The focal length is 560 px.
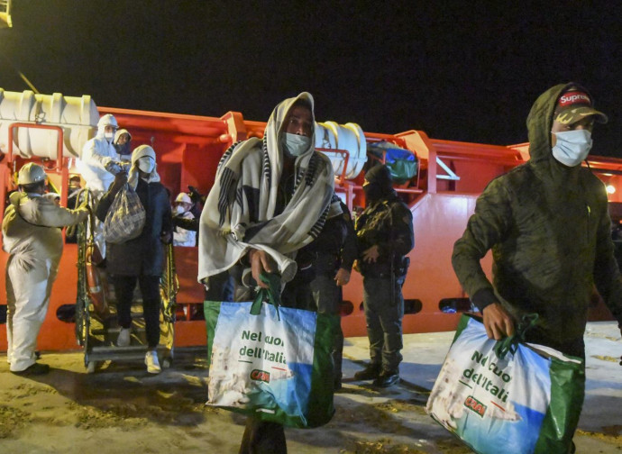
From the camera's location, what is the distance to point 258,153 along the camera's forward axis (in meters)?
2.72

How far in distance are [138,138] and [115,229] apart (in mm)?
2567

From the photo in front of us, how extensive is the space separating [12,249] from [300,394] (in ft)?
12.8

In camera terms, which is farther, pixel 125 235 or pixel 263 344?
pixel 125 235

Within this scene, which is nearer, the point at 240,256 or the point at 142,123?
the point at 240,256

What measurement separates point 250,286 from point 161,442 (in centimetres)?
152

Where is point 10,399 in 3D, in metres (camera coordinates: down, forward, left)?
(1.34, 4.32, 2.33)

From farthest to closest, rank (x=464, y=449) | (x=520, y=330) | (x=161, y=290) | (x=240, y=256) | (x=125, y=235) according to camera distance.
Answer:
1. (x=161, y=290)
2. (x=125, y=235)
3. (x=464, y=449)
4. (x=240, y=256)
5. (x=520, y=330)

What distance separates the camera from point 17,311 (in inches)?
203

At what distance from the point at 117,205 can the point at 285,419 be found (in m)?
3.16

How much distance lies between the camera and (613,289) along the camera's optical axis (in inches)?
105

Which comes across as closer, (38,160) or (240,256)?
(240,256)

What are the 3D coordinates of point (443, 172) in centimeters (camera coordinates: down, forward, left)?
(-85, 868, -205)

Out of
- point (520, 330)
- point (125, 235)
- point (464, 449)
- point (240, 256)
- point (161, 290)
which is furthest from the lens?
point (161, 290)

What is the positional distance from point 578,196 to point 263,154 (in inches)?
57.3

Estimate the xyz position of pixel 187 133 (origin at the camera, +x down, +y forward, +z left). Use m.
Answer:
(-1.21, 7.22, 1.60)

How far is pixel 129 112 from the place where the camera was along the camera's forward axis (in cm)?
687

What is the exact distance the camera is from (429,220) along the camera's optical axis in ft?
25.3

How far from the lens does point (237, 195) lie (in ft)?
8.68

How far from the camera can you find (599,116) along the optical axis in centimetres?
240

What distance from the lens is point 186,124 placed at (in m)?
7.04

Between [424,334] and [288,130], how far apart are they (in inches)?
214

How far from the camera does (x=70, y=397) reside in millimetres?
4418
